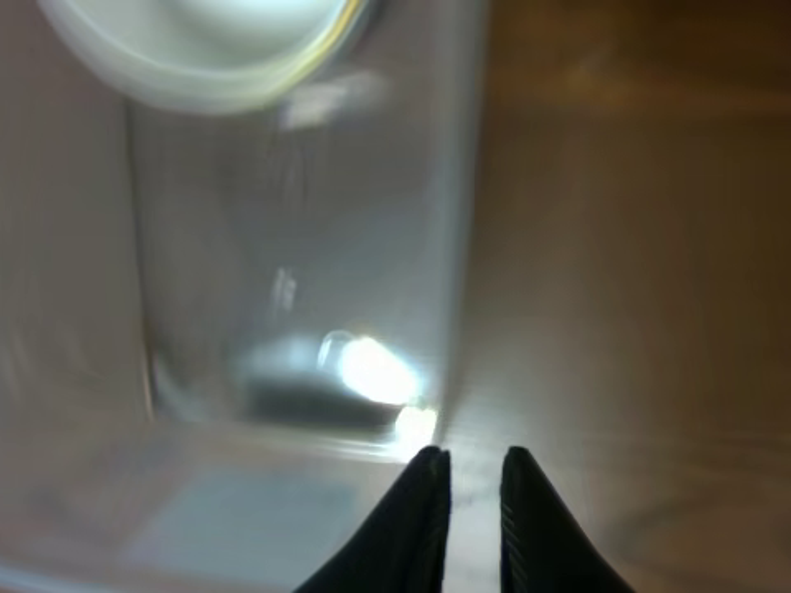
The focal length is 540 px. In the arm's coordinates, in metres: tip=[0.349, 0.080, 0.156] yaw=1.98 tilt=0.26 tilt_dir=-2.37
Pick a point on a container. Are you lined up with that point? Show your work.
Container: pixel (142, 483)
Where the gripper would land: (503, 302)
Error right in the picture ≈ -0.205 m
Error up in the picture ≈ -0.113 m
Picture right, in the arm's axes = (cos(yaw), sin(yaw)) = (cos(1.98), sin(1.98)) = (-0.398, 0.917)
Picture up, in the arm's axes = (-sin(yaw), cos(yaw)) = (-0.917, -0.398)
Move = error right × picture right + error up × picture up = -0.205 × (-0.398, 0.917) + (-0.113) × (-0.917, -0.398) = (0.185, -0.143) m
Goal = tip + move = (0.349, 0.080) + (0.185, -0.143) = (0.534, -0.063) m
Distance to move = √(0.185² + (-0.143)²) = 0.234 m
Lined up (within 0.02 m)? 0.234 ≥ 0.02, so no
